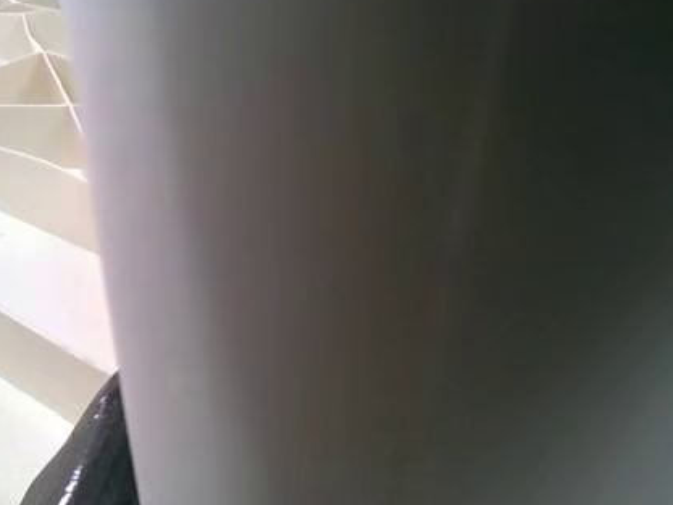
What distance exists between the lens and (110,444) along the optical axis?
0.204 ft

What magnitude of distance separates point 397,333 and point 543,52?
22 millimetres

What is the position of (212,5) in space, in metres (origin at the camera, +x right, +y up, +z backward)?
(-0.009, 0.018, -0.047)

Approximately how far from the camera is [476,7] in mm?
43

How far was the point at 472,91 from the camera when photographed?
1.76 inches

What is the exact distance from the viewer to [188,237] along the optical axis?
2.12 inches

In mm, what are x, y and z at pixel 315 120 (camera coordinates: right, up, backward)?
(-2, 10, -47)

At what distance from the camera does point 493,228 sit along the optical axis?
48mm

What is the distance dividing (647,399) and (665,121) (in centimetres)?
2.4

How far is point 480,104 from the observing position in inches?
1.77

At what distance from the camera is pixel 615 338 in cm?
5.3

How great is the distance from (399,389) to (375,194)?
0.053ft

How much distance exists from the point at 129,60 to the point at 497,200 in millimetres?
30

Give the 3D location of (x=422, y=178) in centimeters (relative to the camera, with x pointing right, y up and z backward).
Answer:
(0.6, 0.5, -4.7)

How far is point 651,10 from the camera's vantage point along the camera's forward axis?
44mm

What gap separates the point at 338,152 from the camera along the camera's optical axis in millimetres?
48

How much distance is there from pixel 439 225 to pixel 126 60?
0.027m
